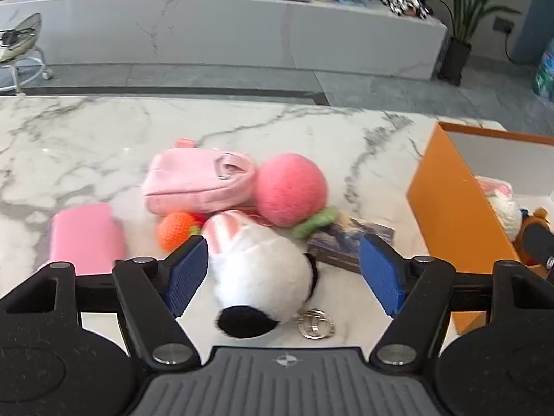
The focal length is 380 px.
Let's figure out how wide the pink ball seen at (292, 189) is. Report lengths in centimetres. Around 7.7 centimetres, I'd say.
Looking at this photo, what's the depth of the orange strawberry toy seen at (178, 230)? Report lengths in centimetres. It's about 35.3 centimetres away.
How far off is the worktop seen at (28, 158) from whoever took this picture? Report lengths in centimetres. It's roughly 43.6 centimetres from the lens.
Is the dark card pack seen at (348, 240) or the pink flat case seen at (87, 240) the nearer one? The pink flat case sits closer.
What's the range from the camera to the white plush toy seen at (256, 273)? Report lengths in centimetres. That's 29.2 centimetres.
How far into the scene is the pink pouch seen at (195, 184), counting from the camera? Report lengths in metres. Somewhere near 0.387 metres.
